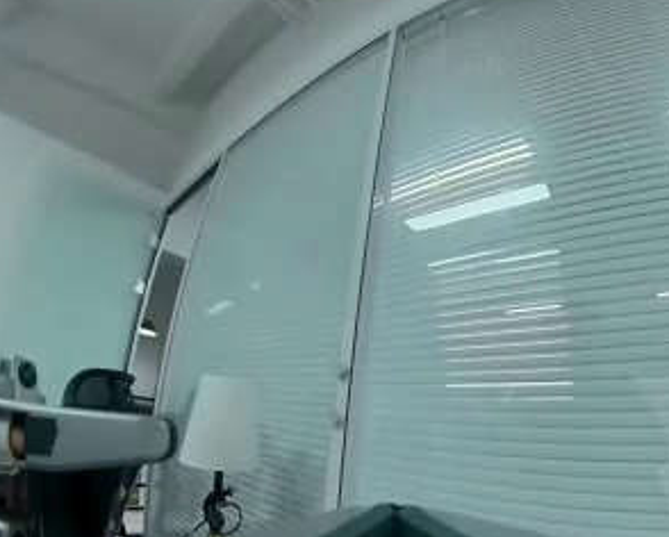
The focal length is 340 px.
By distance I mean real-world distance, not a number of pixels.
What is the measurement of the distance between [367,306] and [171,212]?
7.355ft

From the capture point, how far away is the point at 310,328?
81.7 cm

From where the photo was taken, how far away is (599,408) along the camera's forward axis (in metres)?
0.347

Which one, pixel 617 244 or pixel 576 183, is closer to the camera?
pixel 617 244

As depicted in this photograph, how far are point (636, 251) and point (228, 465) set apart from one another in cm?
77.6

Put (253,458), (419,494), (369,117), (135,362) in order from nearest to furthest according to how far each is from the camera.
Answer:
(419,494) → (253,458) → (369,117) → (135,362)

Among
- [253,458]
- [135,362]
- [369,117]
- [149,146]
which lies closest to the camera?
[253,458]

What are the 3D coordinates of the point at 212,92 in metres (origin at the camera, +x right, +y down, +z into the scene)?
(-1.071, -1.539, 2.911)

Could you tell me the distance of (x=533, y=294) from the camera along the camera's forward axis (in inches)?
19.09

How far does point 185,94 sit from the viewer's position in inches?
112.90

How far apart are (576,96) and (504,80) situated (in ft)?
0.650

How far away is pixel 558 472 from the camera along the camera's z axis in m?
0.348

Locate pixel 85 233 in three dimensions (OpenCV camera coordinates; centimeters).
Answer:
(-168.1, -29.1, 216.2)

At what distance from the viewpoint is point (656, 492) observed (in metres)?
0.247

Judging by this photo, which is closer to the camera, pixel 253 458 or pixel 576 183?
pixel 576 183

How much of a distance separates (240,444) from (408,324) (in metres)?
0.399

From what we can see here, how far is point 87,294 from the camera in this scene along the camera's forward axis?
207.1 centimetres

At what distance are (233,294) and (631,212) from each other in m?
1.120

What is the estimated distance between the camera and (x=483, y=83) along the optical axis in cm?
76.6

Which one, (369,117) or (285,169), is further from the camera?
(285,169)

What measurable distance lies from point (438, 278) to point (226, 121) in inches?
79.99

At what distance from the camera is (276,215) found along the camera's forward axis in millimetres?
1166

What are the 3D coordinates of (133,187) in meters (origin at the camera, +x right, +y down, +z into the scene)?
(-1.475, -0.624, 2.442)
